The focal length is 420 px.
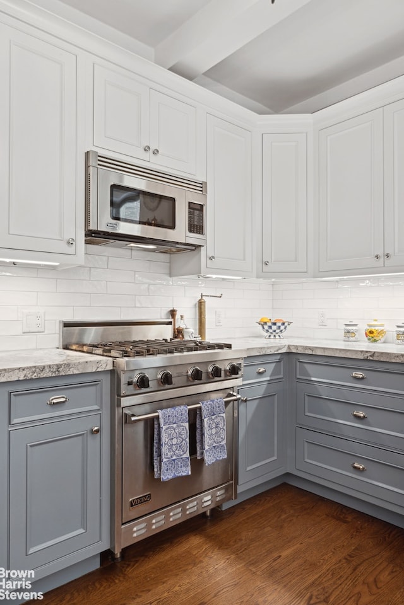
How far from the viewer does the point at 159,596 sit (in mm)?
1731

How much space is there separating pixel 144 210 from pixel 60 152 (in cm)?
53

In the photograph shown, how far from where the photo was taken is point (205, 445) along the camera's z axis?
7.11ft

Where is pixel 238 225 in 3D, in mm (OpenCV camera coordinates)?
(259, -538, 2916)

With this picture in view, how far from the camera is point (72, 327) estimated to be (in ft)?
7.86

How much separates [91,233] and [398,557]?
7.28 ft

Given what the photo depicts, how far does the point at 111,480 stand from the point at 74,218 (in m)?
1.28

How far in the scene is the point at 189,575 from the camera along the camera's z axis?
6.12ft

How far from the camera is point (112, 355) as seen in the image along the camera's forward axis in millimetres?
1964

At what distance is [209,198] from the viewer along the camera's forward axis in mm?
2732

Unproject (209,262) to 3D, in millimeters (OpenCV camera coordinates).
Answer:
(47, -262, 2719)

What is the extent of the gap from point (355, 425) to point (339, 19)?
95.1 inches

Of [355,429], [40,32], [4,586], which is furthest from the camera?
[355,429]

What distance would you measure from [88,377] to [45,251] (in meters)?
0.66

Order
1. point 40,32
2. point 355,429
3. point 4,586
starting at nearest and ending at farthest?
point 4,586, point 40,32, point 355,429

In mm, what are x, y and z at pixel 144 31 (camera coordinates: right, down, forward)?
(-363, -1702, 2609)

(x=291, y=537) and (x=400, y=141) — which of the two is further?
(x=400, y=141)

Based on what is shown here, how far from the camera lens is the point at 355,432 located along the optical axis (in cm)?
243

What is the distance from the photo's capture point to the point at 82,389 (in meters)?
1.81

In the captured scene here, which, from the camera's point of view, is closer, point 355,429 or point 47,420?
point 47,420

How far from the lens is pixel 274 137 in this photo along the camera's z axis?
3090 mm

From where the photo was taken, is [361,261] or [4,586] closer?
[4,586]

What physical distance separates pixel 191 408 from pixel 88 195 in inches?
48.1
